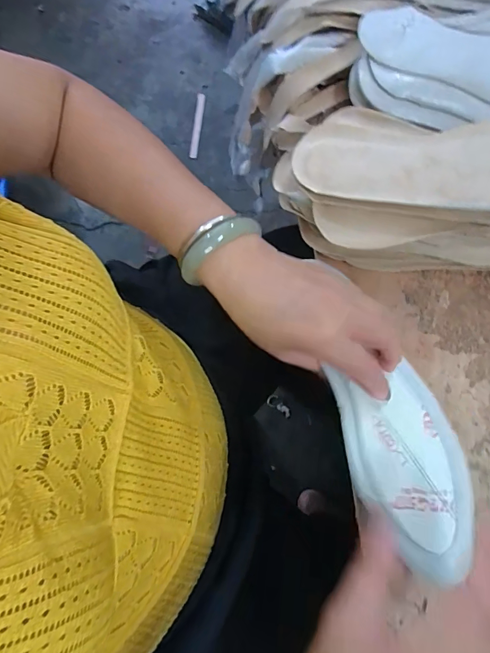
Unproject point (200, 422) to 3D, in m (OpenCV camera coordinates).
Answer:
(-0.032, 0.073, 0.342)

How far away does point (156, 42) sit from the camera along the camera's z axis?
4.624ft

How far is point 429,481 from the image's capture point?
0.29 m

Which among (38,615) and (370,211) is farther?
(370,211)

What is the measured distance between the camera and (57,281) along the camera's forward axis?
221 millimetres

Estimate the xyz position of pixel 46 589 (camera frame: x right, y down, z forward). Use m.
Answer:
(-0.076, 0.102, 0.189)

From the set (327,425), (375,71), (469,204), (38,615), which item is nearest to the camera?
(38,615)

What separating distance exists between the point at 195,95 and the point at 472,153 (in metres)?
1.26

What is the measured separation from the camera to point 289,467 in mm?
965

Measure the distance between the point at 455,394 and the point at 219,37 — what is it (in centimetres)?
151.8

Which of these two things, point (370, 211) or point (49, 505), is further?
point (370, 211)

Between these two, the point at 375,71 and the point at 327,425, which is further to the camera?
the point at 327,425

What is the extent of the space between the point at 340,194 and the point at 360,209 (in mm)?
20

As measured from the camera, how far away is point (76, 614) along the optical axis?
0.646 ft

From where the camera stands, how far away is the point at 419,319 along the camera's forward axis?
33.6 cm

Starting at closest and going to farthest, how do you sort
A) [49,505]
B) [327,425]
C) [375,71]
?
[49,505]
[375,71]
[327,425]

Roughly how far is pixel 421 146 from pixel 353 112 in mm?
69

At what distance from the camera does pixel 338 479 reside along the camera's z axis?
0.93 m

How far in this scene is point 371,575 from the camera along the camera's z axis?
0.22 m

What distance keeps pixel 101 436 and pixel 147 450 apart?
5.3 cm

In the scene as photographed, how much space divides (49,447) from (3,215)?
0.12 m

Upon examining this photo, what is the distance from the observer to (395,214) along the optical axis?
0.29 metres

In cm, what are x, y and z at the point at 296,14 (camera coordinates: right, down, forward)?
(5.7, -34.5, 39.2)
